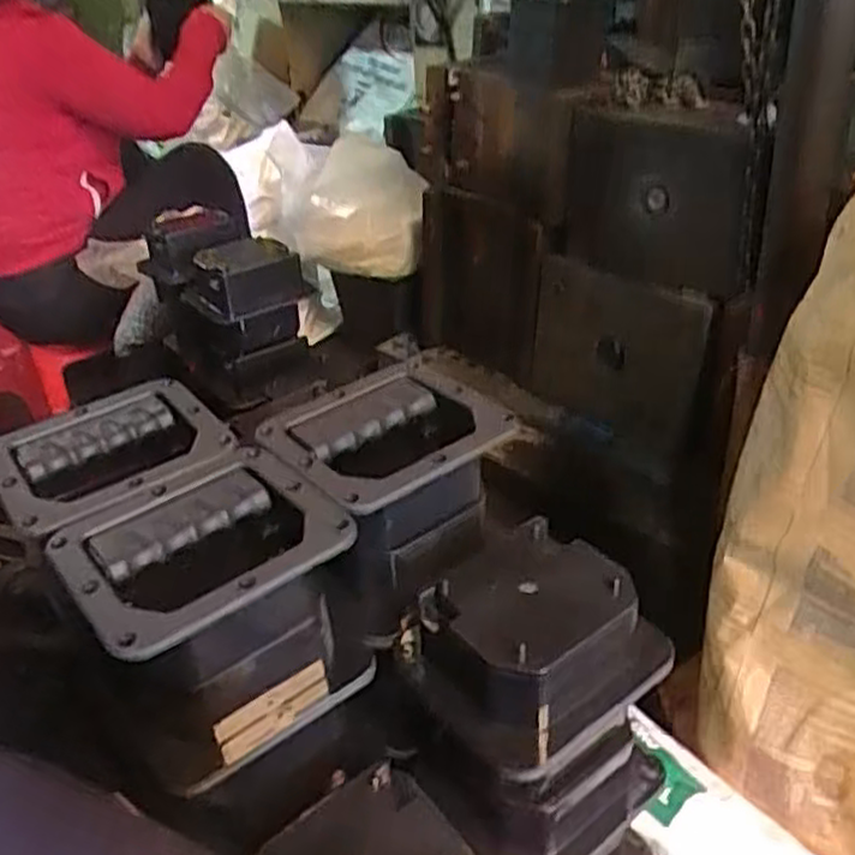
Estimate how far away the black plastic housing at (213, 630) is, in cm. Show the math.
Edge pixels: (150, 485), (262, 756)
True size ≈ 18.6 cm
Size in the image = sqrt((262 - 150)^2 + (756 - 485)^2) = 293 px
Focal length ≈ 820 px
Depth = focal length * true size / size in the image = 820 * 18.6 / 293 = 52.1 cm
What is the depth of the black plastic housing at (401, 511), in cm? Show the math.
Edge pixels: (274, 415), (396, 630)
True size ≈ 18.3 cm
Size in the image = sqrt((396 - 274)^2 + (630 - 415)^2) = 247 px
Depth = focal length * true size / size in the image = 820 * 18.3 / 247 = 60.8 cm
